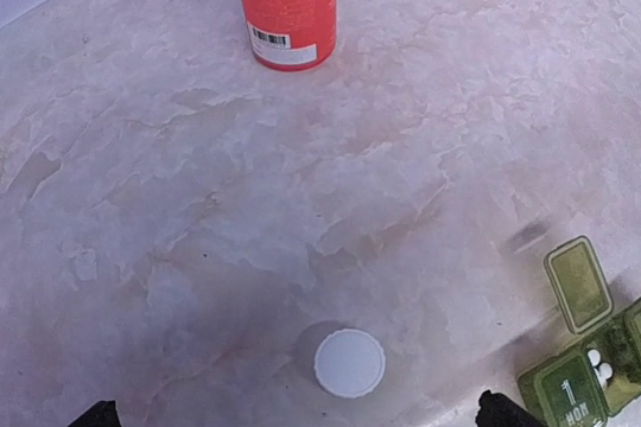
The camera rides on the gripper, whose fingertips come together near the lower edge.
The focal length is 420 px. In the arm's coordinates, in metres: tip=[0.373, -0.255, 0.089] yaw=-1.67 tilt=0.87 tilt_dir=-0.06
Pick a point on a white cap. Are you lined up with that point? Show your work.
White cap: pixel (349, 359)
Spot straight below the gripper: (308, 412)
Offset right in the image ≈ 0.018 m
Offset up in the image ≈ 0.022 m
Image right, in the arm's axes = (cos(yaw), sin(yaw)) = (cos(-1.67), sin(-1.67)) = (-0.099, -0.995)
Image up, in the arm's axes = (-sin(yaw), cos(yaw)) = (0.995, -0.099)
Move = offset right * image right + offset up * image up = 0.018 * (-0.099, -0.995) + 0.022 * (0.995, -0.099) = (0.020, -0.020) m
New position = tip + move = (0.373, -0.255) + (0.020, -0.020) = (0.393, -0.275) m
Length of the move = sqrt(0.020^2 + (-0.020)^2) = 0.028 m
Lined up (within 0.02 m)? 0.028 >= 0.02, so no
